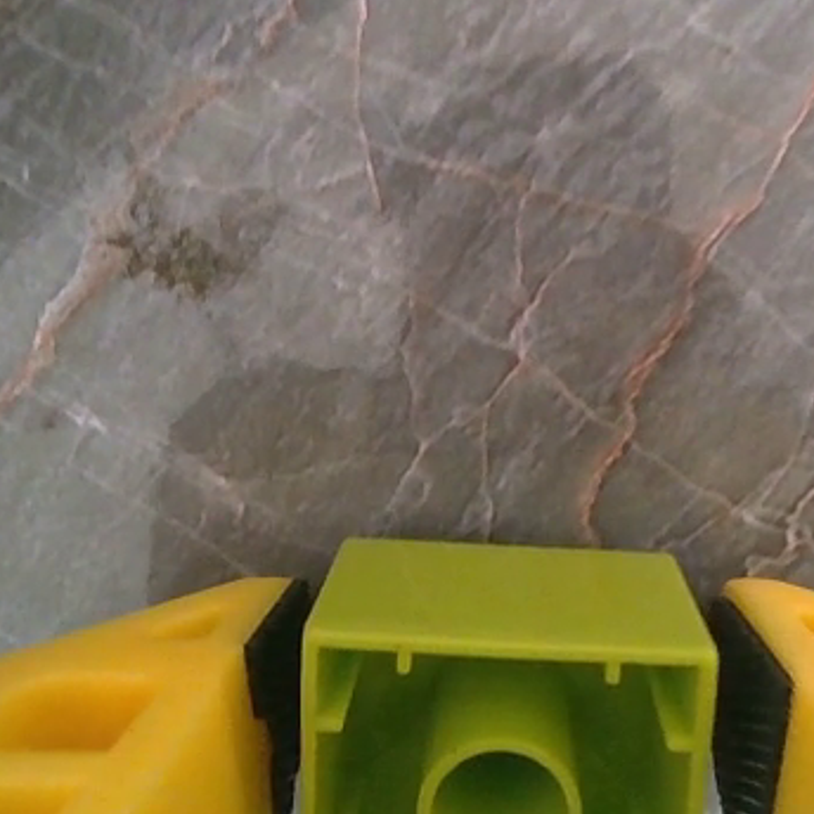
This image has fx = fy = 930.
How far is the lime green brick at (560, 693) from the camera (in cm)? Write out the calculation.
Real size ≈ 3.2 cm
Opposite edges: (303, 690), (712, 695)
Size in the image = √((712 − 303)² + (695 − 690)²) = 409 px
Depth = focal length × real size ÷ size in the image = 930 × 3.2 ÷ 409 = 7.3 cm
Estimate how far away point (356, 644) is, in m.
0.073
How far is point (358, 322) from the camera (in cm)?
9.1
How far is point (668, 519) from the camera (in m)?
0.093
